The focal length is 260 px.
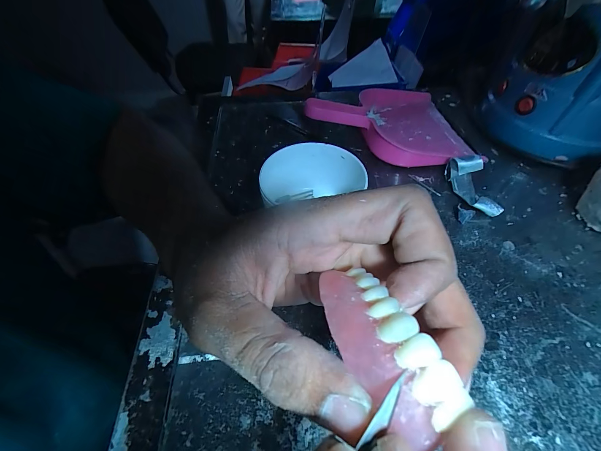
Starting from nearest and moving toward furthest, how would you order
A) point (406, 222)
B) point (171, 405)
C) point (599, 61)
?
point (406, 222) → point (171, 405) → point (599, 61)

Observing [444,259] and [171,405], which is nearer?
[444,259]

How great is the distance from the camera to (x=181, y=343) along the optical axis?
204 millimetres

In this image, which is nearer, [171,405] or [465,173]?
[171,405]

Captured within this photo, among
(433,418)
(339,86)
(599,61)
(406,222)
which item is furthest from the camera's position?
(339,86)

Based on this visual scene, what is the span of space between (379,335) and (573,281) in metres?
0.263

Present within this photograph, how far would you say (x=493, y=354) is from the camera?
0.637 ft

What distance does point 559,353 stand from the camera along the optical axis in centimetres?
19.5

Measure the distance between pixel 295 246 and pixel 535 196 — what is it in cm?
32.8

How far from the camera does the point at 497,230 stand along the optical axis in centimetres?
26.3

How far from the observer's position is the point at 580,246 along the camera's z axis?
9.84 inches

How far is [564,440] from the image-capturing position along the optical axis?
16.4 cm

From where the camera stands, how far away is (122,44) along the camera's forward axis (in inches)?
48.61

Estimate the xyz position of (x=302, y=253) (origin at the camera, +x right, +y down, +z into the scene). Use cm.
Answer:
(0.1, 1.0, 9.7)

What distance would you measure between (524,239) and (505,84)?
0.676 feet

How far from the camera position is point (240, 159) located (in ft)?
1.101

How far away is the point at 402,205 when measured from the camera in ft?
0.287

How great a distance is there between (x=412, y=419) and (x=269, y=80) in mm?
509

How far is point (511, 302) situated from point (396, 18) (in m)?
0.611

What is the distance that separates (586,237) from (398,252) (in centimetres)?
29.6

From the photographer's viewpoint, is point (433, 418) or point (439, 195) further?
point (439, 195)

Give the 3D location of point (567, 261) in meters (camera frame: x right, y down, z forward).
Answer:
(0.243, 0.033, 0.241)

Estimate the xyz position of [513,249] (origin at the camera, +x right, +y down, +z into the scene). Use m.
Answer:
(0.201, 0.023, 0.249)
